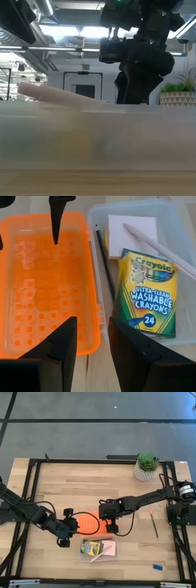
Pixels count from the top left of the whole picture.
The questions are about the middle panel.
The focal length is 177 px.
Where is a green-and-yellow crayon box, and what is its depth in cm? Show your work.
Pixel: (148, 290)
Endpoints: (116, 292), (176, 295)
Size in pixels = √((176 − 116)² + (295 − 292)²) = 60 px
Physical size ≈ 7.4 cm
Distance = focal length × physical size / size in pixels = 177 × 7.4 / 60 = 21.8 cm
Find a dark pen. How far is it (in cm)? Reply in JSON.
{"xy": [104, 262], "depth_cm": 27.2}
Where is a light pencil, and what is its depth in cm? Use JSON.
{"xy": [168, 252], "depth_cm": 23.6}
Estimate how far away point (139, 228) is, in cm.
26.8
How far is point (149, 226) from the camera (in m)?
0.27
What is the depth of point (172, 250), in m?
0.27
